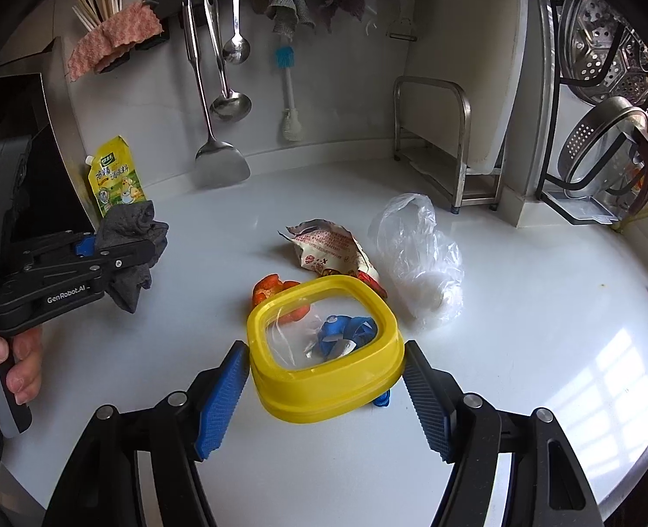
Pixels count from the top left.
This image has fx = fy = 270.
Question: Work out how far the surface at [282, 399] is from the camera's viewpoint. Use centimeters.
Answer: It's about 8.8cm away.

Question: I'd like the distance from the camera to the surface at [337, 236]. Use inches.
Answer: 10.1in from the camera.

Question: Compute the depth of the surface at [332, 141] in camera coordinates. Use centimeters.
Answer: Around 46.9cm.

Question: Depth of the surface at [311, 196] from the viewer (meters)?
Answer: 0.385m from the camera.

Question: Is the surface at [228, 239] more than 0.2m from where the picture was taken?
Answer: yes

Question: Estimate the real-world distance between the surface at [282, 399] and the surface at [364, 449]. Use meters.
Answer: They're about 0.087m apart.

